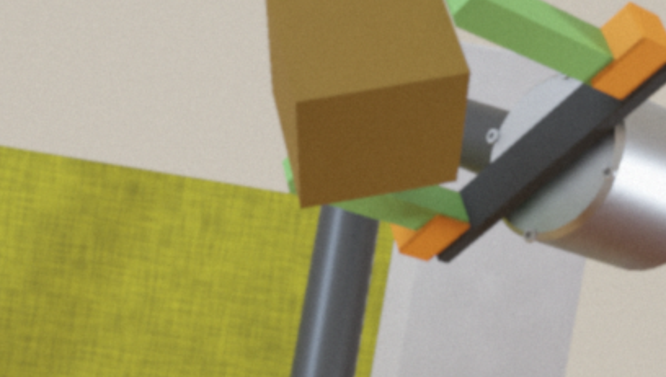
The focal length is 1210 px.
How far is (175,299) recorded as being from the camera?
40.90 inches

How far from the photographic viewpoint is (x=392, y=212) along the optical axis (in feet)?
1.28

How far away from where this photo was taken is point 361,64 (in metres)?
0.32

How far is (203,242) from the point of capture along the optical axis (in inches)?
41.01

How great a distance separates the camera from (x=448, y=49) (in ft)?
1.06
